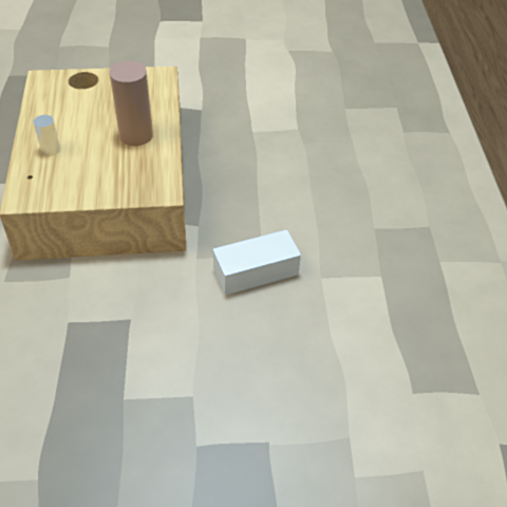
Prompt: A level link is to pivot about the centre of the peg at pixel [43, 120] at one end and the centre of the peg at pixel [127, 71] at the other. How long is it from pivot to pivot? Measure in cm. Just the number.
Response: 7.2

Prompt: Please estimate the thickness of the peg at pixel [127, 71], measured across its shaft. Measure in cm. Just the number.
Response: 2.9

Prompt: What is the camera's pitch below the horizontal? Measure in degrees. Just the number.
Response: 48

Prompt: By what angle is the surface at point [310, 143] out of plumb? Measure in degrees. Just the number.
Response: 90

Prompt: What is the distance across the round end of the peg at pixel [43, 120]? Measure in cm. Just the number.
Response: 1.6

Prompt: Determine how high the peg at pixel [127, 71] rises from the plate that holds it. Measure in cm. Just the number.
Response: 6.4

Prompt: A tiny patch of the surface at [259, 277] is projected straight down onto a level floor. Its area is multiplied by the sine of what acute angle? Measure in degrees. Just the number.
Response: 0

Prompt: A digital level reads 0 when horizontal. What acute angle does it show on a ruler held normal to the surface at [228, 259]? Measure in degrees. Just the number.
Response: 90

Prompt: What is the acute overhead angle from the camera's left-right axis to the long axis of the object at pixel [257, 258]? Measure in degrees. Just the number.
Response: 21

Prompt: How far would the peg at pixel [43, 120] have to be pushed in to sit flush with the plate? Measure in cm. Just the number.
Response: 3.0

